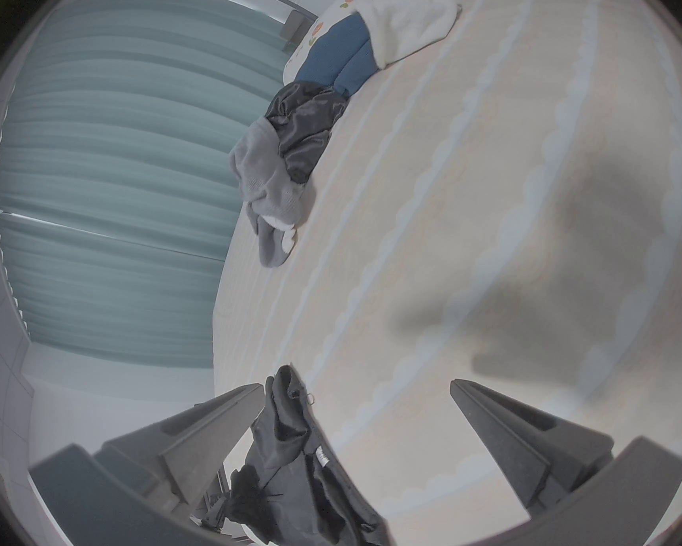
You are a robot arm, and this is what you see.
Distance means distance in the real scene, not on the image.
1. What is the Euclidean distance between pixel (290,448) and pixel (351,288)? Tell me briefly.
They're about 19.6 centimeters apart.
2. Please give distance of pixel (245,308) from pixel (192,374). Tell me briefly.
It comes to 248.1 centimeters.
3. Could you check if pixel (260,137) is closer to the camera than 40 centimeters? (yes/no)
Yes
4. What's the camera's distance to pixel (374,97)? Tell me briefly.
Somewhere near 22.3 centimeters.
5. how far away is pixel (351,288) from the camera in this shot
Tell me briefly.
About 18.1 centimeters.
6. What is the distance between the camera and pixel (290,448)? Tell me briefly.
Depth: 18.4 centimeters.
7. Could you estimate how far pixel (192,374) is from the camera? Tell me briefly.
I'd say 202.1 centimeters.
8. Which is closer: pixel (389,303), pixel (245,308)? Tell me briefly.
Pixel (389,303).
